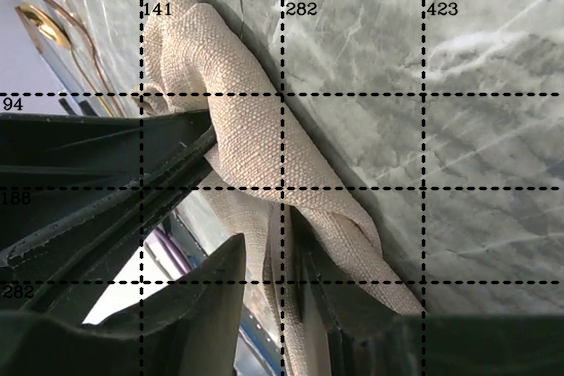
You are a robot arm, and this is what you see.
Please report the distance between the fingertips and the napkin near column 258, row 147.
The napkin near column 258, row 147 sits 4.9 cm from the gripper's fingertips.
